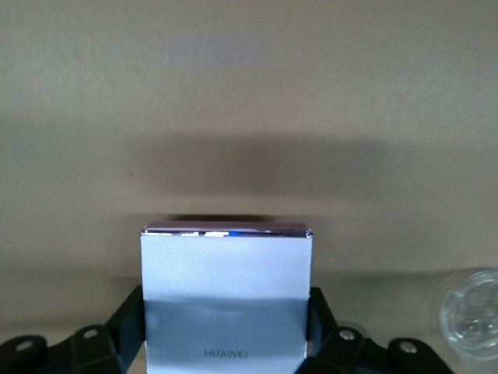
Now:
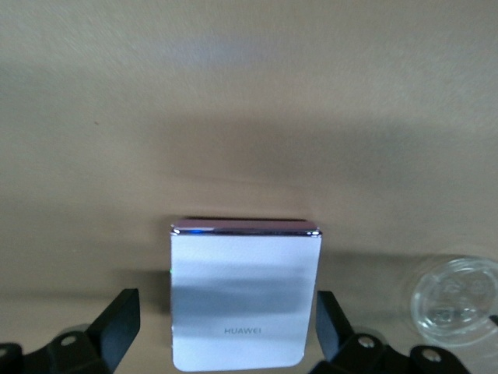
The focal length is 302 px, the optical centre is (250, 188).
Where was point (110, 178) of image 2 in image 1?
[143, 224]
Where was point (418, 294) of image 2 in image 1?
[445, 309]
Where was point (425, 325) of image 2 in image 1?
[455, 340]
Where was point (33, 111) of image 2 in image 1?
[69, 168]
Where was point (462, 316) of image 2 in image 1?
[490, 328]
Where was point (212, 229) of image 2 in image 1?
moved
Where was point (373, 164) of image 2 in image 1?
[390, 189]
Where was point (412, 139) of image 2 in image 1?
[424, 162]
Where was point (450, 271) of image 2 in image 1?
[473, 284]
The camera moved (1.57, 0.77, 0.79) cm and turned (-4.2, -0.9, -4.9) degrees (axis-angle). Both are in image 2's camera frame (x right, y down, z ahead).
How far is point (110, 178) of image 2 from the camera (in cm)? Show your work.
Same point in image 1: (143, 224)
Lens distortion: small
With the camera's turn undone = (143, 224) rotated by (4.2, 0.9, 4.9) degrees = (147, 193)
Parallax in x = 147 - 110 = 37 px
Pixels from centre = 147 - 250 = -103 px
Depth = (focal length * move right - pixels from centre * move ahead) / parallax = (302 * 1.57 - (-103) * 0.79) / 37 = (474.14 - (-81.37)) / 37 = 555.51 / 37 = 15.0 cm
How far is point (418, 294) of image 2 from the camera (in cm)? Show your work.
Same point in image 1: (445, 309)
Lens distortion: small
With the camera's turn undone = (445, 309) rotated by (4.2, 0.9, 4.9) degrees = (436, 301)
Parallax in x = 436 - 418 = 18 px
Pixels from centre = 436 - 250 = 186 px
Depth = (focal length * move right - pixels from centre * move ahead) / parallax = (302 * 1.57 - 186 * 0.79) / 18 = (474.14 - 146.94) / 18 = 327.2 / 18 = 18.2 cm
